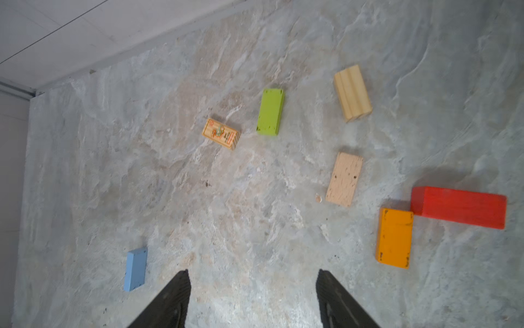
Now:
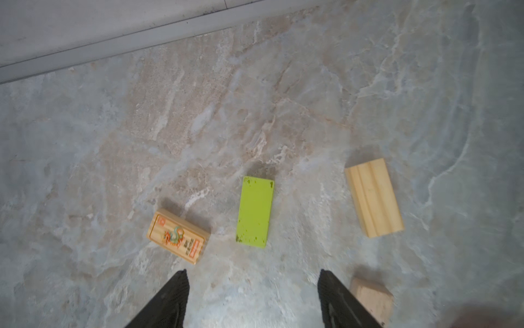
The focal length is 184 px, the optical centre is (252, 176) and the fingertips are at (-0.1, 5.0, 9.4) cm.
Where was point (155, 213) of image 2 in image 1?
[207, 120]
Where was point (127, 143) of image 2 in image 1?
[193, 83]
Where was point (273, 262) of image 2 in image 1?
[281, 149]
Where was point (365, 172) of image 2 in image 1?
[345, 75]
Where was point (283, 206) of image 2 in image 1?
[289, 110]
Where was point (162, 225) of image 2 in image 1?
[211, 125]
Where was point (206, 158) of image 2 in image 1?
[241, 85]
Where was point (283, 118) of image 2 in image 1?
[292, 53]
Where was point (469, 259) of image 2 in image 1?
[428, 134]
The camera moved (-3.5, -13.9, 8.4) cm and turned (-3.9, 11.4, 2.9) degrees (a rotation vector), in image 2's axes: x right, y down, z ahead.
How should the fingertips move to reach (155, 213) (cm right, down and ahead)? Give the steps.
Match in image 1: (207, 120)
Lens distortion: small, but non-square pixels can throw off triangulation
Depth by eye: about 19.2 cm
Right of the camera: about -10.2 cm
Down from the camera: about 3.5 cm
Offset = (right, down, depth) - fingertips = (-10.2, 3.5, 19.2) - (-0.1, 5.0, 9.4) = (-10.1, -1.5, 9.8) cm
Is that point where the fingertips would close? no
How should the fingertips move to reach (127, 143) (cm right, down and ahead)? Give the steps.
Match in image 1: (193, 83)
Lens distortion: small, but non-square pixels can throw off triangulation
Depth by eye: about 21.2 cm
Right of the camera: about -14.4 cm
Down from the camera: about -3.6 cm
Offset = (right, down, depth) - fingertips = (-14.4, -3.6, 21.2) - (-0.1, 5.0, 9.4) = (-14.3, -8.6, 11.8) cm
Is that point where the fingertips would close? no
